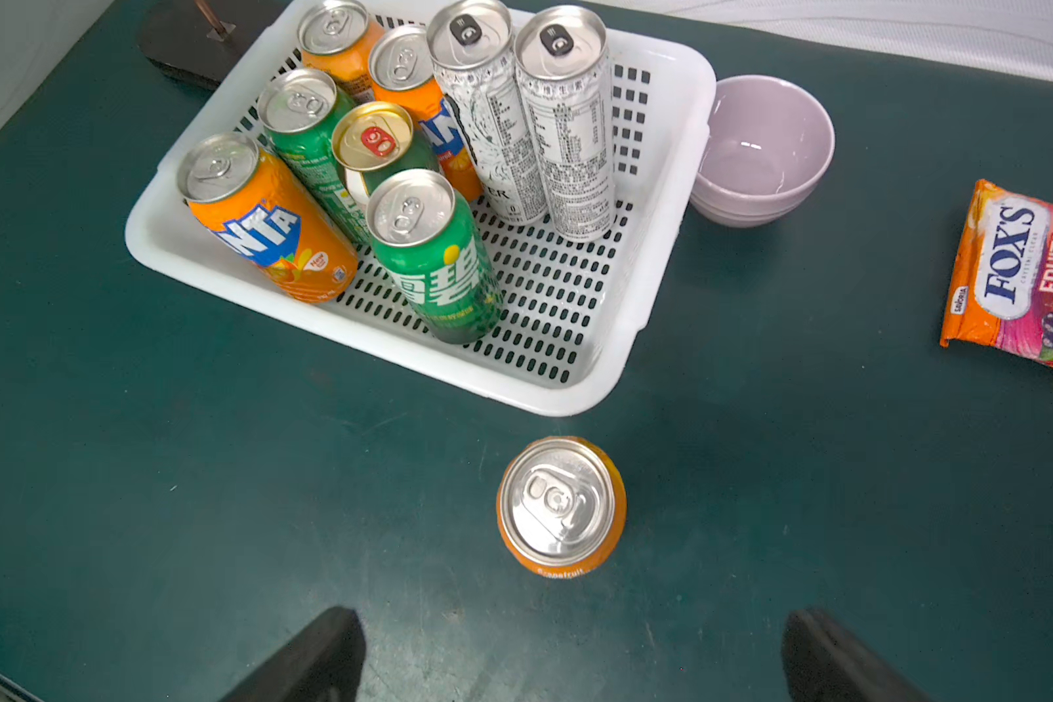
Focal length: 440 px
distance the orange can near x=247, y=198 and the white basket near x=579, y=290 9.5 in
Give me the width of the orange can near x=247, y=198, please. 2.5 in
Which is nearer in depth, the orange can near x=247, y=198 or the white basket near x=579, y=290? the orange can
